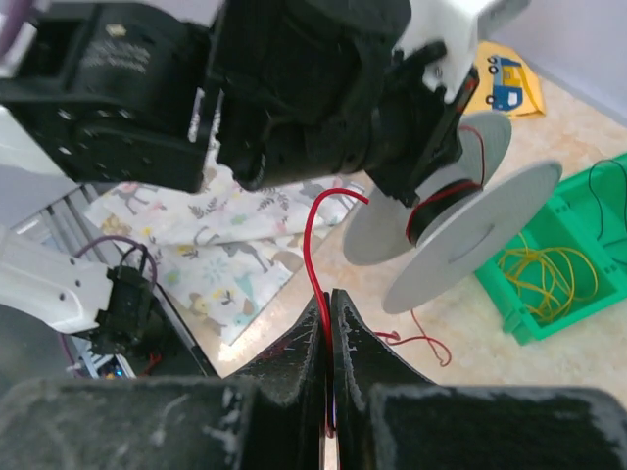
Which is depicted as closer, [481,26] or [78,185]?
[481,26]

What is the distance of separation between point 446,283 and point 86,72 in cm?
34.4

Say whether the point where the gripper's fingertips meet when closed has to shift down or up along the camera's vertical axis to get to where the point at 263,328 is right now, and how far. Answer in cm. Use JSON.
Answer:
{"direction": "down", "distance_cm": 10.3}

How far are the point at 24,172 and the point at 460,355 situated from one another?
2.237 ft

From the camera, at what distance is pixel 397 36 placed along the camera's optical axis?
159 millimetres

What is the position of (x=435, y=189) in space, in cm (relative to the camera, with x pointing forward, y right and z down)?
(35.6, 10.5, -3.9)

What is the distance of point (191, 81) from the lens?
0.676 feet

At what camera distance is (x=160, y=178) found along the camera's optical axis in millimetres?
211

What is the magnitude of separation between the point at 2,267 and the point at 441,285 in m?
0.383

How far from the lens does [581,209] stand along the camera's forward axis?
1.876 feet

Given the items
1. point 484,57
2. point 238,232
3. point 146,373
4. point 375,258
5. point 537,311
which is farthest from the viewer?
point 484,57

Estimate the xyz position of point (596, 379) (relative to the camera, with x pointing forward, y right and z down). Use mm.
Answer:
(472, 334, 171)

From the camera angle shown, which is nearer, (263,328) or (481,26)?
(481,26)

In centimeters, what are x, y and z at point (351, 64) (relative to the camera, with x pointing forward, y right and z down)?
(16.6, 1.5, -6.7)

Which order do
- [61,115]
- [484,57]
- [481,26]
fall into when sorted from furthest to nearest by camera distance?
[484,57] > [481,26] > [61,115]

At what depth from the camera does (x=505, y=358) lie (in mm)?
501

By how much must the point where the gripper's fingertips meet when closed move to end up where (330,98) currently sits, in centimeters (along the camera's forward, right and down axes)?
(3.2, 0.1, -8.0)

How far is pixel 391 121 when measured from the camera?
0.243 m

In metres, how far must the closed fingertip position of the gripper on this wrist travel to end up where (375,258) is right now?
0.289

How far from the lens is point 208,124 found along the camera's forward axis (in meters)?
0.192

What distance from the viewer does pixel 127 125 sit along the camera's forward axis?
18.7 cm

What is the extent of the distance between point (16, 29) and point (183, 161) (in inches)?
3.68

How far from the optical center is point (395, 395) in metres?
0.032

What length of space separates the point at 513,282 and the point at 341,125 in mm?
431

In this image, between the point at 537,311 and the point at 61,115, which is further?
the point at 537,311

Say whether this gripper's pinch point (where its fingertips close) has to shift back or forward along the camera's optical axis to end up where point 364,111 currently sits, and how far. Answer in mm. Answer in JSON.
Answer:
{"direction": "forward", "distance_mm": 50}

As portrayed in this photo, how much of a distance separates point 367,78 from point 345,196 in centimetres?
46.1
